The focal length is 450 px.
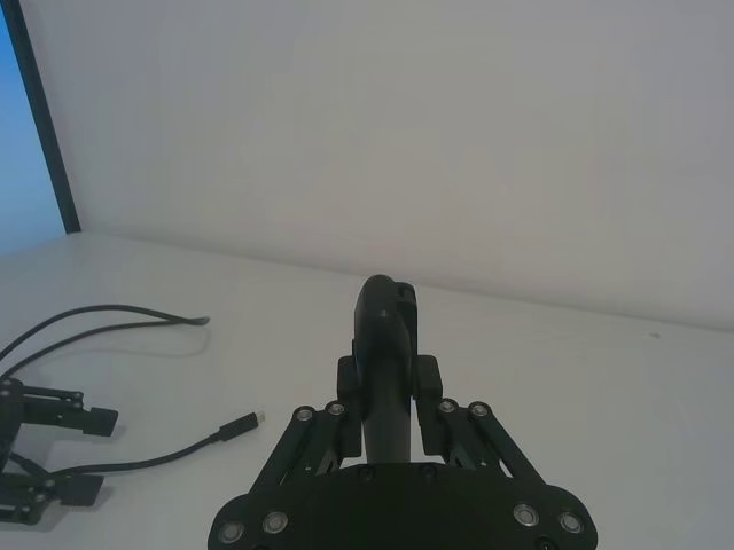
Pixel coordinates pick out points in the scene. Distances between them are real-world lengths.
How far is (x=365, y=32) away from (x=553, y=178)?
0.26 m

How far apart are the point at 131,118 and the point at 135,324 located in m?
0.33

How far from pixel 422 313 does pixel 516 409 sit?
166mm

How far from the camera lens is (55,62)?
2.085ft

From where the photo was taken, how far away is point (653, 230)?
0.48m

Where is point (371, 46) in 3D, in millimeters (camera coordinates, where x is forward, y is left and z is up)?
(493, -3, 252)

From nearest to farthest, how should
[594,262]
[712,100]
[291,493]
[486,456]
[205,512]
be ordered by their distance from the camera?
[291,493], [486,456], [205,512], [712,100], [594,262]

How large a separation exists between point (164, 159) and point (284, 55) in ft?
0.80

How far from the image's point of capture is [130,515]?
28.1cm

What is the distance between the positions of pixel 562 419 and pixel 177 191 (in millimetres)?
580

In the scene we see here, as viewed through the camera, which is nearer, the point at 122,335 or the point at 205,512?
the point at 205,512

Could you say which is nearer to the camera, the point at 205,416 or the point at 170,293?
the point at 205,416

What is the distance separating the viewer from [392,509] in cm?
10.0

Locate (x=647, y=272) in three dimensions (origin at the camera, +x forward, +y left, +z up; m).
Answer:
(0.501, -0.312, 0.004)

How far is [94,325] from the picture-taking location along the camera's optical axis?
47.6 cm

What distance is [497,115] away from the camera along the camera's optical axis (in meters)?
0.48

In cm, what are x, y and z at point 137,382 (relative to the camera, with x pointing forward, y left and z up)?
(39.7, 20.4, -9.4)

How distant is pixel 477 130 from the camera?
495mm

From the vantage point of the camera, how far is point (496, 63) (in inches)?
18.19

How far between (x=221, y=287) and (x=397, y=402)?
0.45m

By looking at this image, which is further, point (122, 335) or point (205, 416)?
point (122, 335)

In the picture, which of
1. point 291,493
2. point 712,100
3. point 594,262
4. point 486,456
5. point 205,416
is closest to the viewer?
point 291,493

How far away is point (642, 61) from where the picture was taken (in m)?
0.42
